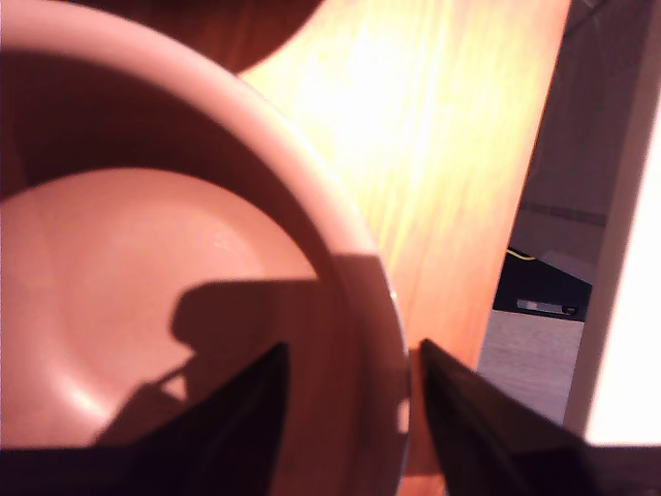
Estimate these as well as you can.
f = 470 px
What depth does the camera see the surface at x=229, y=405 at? 94 mm
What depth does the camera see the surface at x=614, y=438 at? 234 mm
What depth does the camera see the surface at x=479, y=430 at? 87 mm
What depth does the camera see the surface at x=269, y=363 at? 116 mm
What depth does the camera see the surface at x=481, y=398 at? 95 mm
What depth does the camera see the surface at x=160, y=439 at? 82 mm
